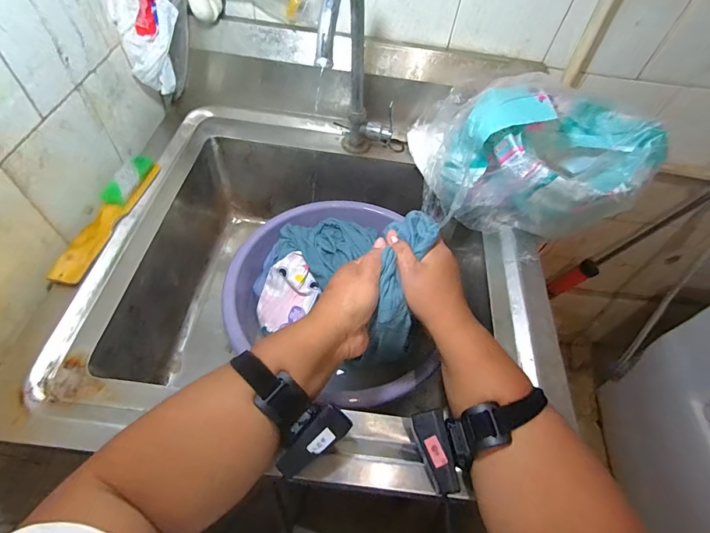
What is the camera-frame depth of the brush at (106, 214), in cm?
48.0
